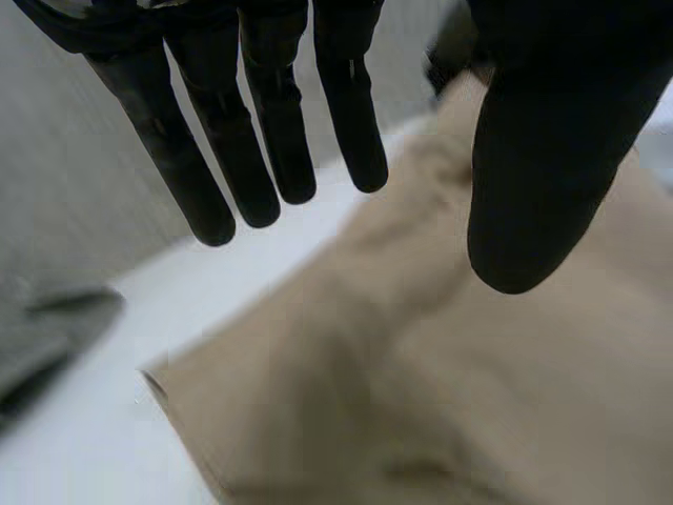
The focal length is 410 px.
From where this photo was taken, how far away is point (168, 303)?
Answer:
509 millimetres
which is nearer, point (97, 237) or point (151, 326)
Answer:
point (151, 326)
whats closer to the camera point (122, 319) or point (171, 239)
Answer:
point (122, 319)
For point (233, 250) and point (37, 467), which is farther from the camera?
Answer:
point (233, 250)
